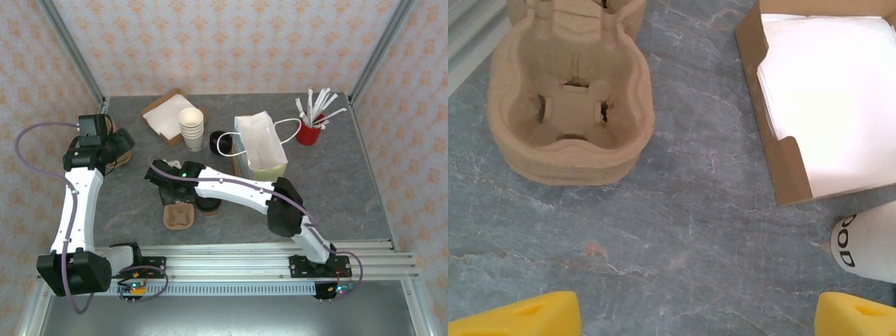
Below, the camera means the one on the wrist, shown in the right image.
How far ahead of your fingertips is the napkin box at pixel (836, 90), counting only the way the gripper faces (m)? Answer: 0.329 m
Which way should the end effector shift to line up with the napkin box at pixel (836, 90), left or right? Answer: right
